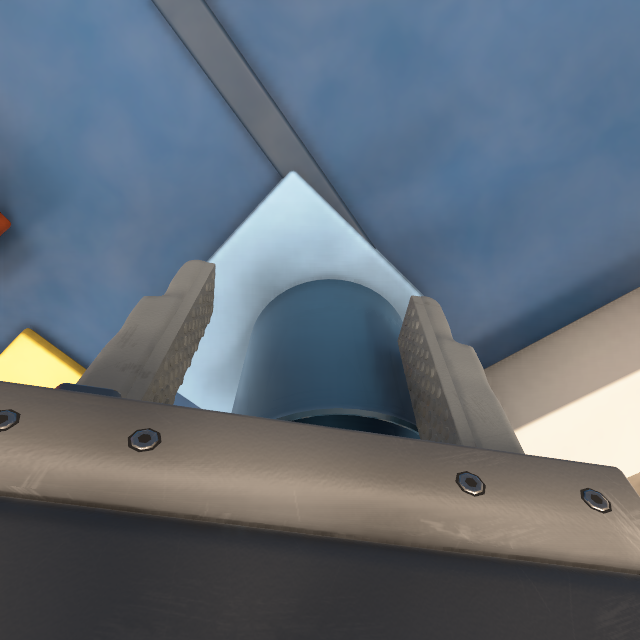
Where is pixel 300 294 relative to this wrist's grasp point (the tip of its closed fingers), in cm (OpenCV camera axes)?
(-0.5, -0.6, 4.1)

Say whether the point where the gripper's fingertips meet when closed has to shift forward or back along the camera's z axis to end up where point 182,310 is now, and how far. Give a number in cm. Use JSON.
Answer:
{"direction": "back", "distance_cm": 3.7}

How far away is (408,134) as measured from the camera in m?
0.195

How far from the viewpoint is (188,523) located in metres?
0.059

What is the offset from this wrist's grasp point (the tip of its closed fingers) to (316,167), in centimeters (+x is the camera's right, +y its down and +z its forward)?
(0.2, -5.9, 3.3)

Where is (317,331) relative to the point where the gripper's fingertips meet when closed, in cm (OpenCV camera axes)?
(0.2, 1.0, 0.8)

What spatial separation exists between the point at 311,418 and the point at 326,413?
0.119 meters

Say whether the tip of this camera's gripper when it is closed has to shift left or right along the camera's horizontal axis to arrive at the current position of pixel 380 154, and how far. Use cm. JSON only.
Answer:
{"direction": "right", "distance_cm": 2.9}

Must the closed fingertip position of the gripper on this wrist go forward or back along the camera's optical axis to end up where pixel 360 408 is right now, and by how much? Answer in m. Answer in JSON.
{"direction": "back", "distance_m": 0.034}

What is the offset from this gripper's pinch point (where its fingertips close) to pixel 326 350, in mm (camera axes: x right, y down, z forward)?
(6, 16, -4)

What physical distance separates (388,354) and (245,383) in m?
0.054

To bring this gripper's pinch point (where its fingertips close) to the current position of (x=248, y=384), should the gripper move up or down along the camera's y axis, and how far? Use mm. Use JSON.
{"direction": "down", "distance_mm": 29}

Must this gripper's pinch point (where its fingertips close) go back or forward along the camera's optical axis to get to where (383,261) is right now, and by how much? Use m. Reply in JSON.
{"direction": "forward", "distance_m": 0.050}

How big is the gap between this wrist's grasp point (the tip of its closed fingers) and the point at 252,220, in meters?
0.062

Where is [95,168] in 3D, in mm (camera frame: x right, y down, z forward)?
(-98, -66, 201)

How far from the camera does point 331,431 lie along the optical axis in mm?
77

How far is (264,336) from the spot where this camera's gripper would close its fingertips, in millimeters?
35

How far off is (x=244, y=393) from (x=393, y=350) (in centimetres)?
5.7

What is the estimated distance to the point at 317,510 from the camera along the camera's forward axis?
63 millimetres

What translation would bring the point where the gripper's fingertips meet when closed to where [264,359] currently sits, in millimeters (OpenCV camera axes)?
(-17, 20, 8)
